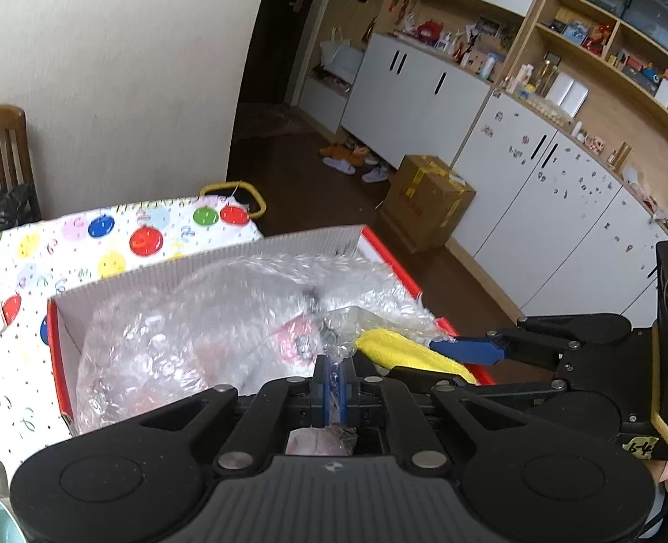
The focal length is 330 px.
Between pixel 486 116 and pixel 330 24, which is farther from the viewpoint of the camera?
pixel 330 24

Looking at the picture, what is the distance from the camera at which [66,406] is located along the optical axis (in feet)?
0.417

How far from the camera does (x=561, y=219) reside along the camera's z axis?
132.6 centimetres

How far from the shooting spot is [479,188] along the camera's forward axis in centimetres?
165.2

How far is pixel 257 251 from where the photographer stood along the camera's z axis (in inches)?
10.22

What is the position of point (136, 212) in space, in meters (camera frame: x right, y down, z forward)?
(-0.262, -0.081, 0.381)

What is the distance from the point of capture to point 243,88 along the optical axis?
8.109 feet

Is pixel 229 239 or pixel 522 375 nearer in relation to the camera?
pixel 229 239

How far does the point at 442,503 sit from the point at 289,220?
1.697m

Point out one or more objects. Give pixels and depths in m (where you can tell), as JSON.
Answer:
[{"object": "bubble wrap", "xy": [195, 325]}, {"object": "box", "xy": [204, 263]}, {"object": "table", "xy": [93, 237], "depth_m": 0.332}]

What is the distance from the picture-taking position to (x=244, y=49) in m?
0.899

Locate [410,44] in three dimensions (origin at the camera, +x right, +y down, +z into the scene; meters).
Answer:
(0.485, -1.441, 1.698)

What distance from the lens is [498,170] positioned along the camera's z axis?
1.530 m

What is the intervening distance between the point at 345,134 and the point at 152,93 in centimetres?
182.3

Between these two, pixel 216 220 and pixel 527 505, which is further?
pixel 216 220

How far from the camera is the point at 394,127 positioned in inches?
78.91

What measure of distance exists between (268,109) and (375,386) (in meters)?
2.993

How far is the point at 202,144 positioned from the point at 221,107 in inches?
6.24
